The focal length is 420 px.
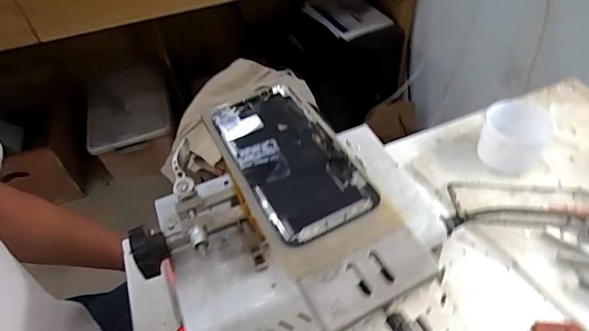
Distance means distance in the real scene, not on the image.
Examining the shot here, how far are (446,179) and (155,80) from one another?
118.0 cm

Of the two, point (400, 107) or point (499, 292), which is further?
point (400, 107)

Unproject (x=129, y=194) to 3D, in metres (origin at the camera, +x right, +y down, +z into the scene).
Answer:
(-0.611, 0.107, 1.553)

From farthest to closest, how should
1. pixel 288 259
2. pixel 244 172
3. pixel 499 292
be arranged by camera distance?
pixel 499 292 > pixel 244 172 > pixel 288 259

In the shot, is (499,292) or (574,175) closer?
(499,292)

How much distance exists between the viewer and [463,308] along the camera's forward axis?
0.373 metres

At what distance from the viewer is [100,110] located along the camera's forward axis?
1449 mm

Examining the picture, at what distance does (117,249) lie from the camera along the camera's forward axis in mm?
569

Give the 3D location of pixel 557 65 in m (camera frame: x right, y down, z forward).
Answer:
(0.508, -0.194, 0.808)

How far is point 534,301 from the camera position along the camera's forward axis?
14.52 inches

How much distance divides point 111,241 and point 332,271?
0.430 meters

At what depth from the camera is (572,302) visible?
0.362 metres

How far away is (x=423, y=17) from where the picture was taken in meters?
1.223

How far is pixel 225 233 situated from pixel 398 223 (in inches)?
5.89

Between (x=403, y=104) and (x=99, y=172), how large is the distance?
3.570 feet

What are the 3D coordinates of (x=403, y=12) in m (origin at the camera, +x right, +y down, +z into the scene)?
(0.323, -0.456, 1.248)

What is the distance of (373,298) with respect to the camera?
0.225 meters

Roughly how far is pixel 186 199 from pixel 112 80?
1.264 m

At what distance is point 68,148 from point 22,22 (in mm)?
669

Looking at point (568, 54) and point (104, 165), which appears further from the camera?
point (104, 165)

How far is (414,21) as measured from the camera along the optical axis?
1.252 metres

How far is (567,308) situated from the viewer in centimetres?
36.1

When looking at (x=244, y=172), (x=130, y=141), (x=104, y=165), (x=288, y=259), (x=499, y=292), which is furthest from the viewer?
(x=104, y=165)
